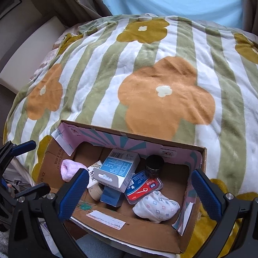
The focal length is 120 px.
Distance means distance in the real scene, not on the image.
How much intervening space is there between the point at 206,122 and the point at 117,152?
20.9 cm

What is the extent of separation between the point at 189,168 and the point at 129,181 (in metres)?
0.13

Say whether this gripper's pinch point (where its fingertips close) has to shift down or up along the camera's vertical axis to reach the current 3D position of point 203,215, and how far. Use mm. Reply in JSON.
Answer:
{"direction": "down", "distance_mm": 128}

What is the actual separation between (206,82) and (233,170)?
23.9cm

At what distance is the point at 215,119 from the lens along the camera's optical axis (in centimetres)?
22.8

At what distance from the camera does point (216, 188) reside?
68 mm

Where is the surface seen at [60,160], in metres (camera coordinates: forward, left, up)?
(0.263, 0.174, -0.077)

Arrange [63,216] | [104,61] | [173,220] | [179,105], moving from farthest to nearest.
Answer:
[104,61], [179,105], [173,220], [63,216]

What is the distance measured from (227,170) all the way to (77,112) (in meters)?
0.42

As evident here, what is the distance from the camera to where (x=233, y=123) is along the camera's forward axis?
0.21m

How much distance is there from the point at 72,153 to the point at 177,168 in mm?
260

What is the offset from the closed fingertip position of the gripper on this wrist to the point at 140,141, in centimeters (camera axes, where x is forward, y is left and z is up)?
(7.9, -0.8, 2.1)

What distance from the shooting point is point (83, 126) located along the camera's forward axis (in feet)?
0.78

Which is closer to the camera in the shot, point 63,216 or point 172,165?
point 63,216

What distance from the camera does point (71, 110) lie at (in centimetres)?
34.7

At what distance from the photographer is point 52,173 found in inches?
9.41

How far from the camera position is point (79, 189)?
0.09 meters

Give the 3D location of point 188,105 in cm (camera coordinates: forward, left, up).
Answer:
(25.3, -13.6, 5.7)

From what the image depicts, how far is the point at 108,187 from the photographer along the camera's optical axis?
0.23 metres

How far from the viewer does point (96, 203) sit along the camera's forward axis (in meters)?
0.23

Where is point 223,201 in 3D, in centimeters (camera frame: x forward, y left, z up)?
(5.3, -6.5, -5.0)

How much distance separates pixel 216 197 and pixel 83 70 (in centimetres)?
47.4

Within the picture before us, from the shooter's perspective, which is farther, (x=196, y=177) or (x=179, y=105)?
(x=179, y=105)

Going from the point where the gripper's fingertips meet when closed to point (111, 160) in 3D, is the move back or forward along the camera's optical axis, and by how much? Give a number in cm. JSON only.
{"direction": "forward", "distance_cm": 11.3}

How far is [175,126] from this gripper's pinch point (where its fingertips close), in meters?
0.15

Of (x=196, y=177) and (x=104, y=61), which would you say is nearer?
(x=196, y=177)

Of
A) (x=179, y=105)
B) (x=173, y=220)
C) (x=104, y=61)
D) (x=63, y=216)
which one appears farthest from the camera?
(x=104, y=61)
